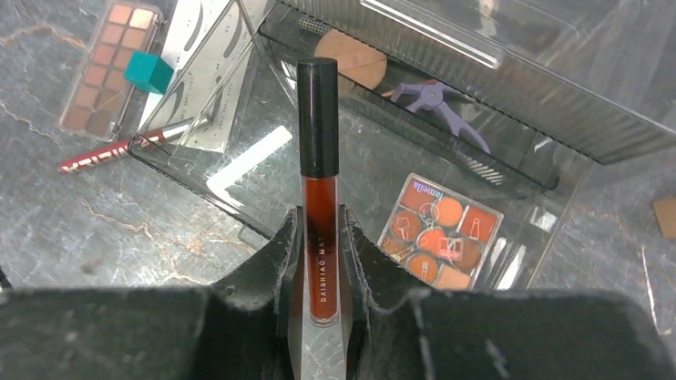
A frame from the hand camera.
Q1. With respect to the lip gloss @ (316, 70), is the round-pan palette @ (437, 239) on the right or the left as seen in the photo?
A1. Right

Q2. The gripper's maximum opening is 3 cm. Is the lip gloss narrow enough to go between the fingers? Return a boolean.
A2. True

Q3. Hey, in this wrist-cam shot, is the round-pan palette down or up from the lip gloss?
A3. Down

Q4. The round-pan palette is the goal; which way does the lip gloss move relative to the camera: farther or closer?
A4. Farther

